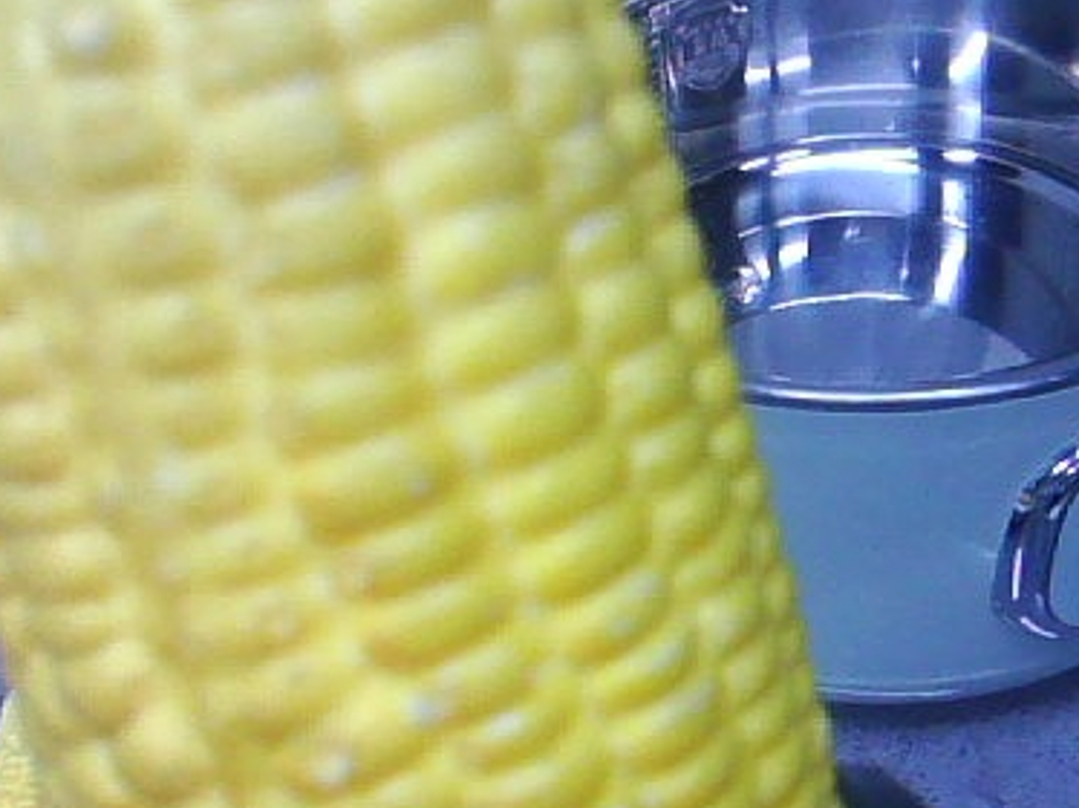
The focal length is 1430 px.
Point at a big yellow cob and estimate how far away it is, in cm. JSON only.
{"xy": [301, 313], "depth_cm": 6.6}
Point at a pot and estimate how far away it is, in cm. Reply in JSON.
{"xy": [1025, 142], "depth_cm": 46.0}
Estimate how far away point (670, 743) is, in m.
0.08
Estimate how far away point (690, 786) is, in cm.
7.9
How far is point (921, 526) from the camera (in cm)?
34.2
